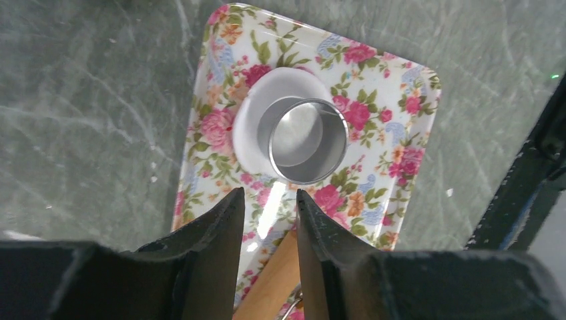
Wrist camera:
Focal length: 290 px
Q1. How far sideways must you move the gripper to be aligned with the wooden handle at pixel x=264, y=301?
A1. 0.3 inches to the left.

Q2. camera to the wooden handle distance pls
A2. Roughly 9.4 inches.

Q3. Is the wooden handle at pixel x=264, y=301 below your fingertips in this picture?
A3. Yes.

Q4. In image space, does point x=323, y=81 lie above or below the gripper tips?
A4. Above.

